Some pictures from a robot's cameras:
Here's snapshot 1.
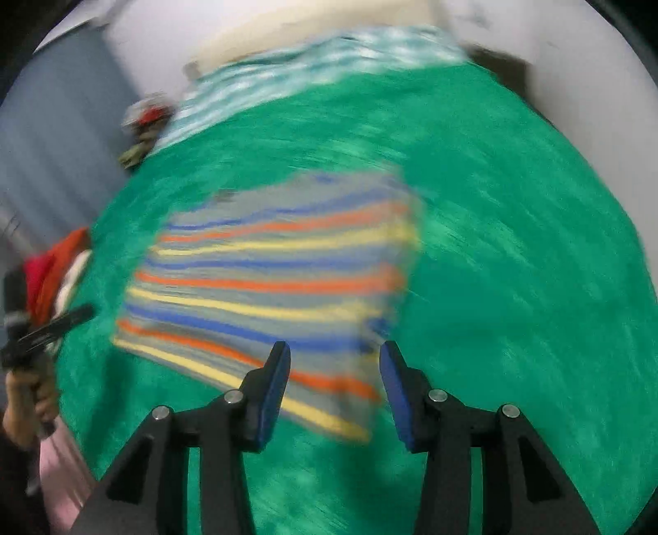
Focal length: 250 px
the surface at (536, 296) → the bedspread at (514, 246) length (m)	0.051
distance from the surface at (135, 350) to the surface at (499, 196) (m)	0.489
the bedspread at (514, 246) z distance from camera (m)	0.180
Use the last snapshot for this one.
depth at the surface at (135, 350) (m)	0.267
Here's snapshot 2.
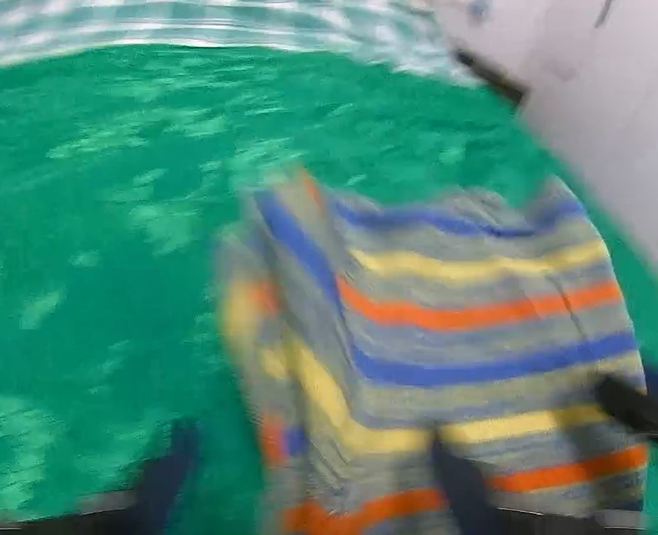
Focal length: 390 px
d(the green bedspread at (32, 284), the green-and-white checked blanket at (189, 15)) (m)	0.990
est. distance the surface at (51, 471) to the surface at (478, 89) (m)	1.116
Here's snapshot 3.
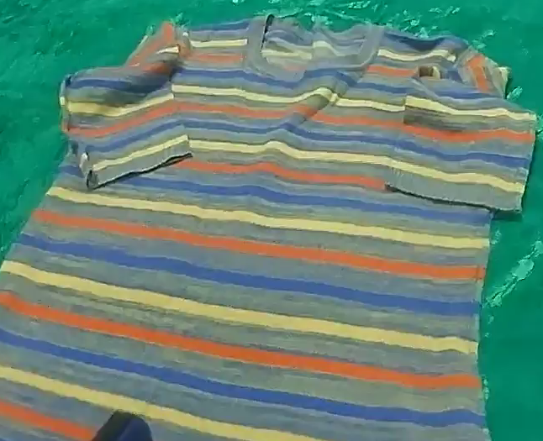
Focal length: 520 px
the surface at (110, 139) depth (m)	0.468
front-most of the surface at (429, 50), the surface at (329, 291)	surface at (329, 291)
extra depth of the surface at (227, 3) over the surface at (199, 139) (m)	0.198
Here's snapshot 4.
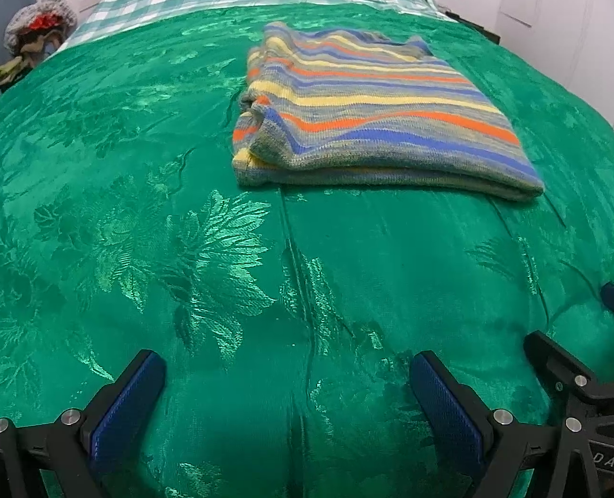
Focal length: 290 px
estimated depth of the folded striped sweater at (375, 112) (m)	0.161
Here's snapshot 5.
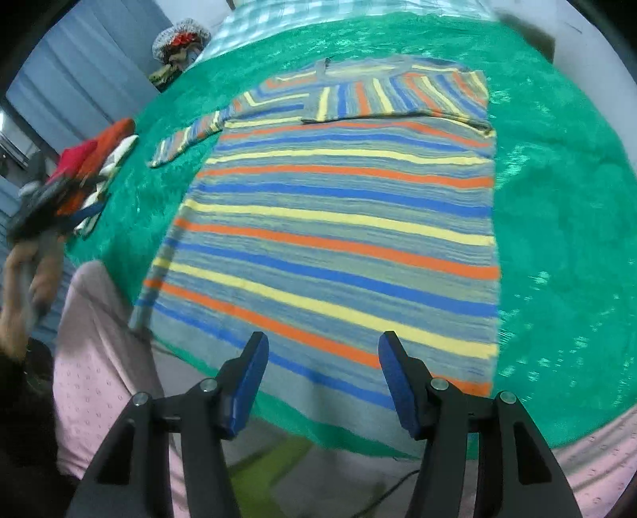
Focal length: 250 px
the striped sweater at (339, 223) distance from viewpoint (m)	0.207
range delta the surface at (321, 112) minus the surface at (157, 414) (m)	0.214
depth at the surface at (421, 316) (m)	0.159
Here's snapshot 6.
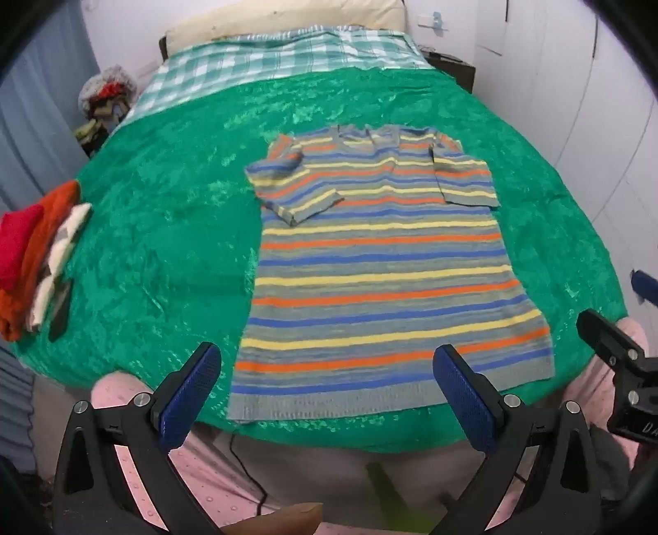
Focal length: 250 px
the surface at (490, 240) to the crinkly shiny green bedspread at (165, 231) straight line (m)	0.546
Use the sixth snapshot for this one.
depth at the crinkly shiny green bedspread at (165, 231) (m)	0.392
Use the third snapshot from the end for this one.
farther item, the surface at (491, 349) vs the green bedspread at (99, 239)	green bedspread at (99, 239)
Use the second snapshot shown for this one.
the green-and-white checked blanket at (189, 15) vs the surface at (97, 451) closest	surface at (97, 451)
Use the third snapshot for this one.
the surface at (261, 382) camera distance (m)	0.302
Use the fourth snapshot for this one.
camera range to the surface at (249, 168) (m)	0.138
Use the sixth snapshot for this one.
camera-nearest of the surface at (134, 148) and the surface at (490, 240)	surface at (490, 240)
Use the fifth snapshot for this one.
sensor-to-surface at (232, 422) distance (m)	0.063
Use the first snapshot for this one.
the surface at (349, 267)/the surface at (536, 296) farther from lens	surface at (349, 267)
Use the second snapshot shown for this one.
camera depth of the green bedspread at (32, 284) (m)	0.219
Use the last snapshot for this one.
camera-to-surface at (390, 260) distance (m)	0.320
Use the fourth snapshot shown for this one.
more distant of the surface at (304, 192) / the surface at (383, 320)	surface at (304, 192)
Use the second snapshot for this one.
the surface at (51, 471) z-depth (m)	0.144
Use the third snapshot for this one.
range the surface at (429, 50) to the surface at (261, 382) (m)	0.395
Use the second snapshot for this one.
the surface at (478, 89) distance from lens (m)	0.911
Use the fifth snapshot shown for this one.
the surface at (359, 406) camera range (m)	0.151
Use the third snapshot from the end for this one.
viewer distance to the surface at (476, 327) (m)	0.101
